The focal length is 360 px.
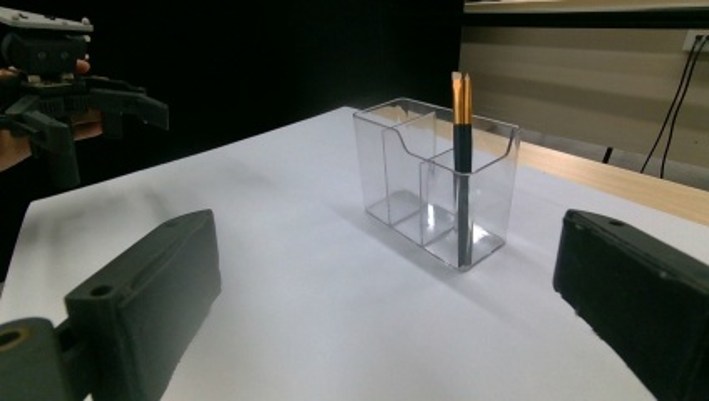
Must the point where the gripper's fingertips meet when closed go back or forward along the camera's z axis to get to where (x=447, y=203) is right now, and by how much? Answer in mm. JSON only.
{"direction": "forward", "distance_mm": 142}

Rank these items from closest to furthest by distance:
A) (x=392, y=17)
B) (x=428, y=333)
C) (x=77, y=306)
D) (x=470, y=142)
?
(x=77, y=306), (x=428, y=333), (x=470, y=142), (x=392, y=17)

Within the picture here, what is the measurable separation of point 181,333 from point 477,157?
0.837 feet

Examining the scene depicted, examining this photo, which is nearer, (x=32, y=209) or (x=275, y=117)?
(x=32, y=209)

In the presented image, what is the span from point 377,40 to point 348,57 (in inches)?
5.92

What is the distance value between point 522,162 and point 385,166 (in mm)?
243

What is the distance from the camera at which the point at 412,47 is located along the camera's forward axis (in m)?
1.44

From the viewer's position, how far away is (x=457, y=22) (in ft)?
3.96

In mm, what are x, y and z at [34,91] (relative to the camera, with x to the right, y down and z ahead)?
(-280, -95, 316)

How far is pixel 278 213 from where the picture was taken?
14.97 inches

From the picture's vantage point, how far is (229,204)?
0.41 m

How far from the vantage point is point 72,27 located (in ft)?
1.10

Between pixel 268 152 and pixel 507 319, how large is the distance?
395 mm

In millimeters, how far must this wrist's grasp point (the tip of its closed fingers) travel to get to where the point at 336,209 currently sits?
263

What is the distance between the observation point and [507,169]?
0.26 metres

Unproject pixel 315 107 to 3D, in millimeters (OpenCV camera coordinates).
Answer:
(-150, -360, 1424)

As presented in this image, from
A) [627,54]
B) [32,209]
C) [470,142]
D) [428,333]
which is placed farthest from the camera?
[627,54]

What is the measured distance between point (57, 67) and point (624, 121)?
59.77 inches

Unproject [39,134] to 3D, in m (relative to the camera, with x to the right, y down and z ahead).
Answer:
(-0.240, -0.050, 0.275)

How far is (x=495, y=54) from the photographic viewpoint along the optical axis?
1.53m

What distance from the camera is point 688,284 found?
51 mm

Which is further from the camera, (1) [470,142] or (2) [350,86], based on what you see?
(2) [350,86]

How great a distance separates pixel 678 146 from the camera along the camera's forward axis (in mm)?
1148

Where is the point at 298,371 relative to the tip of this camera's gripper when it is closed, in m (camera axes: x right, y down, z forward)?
(-0.042, 0.097, 0.106)

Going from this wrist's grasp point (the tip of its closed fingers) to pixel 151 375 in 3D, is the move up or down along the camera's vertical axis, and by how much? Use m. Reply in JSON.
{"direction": "down", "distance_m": 0.024}

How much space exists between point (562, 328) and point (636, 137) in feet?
4.40

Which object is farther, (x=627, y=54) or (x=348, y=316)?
(x=627, y=54)
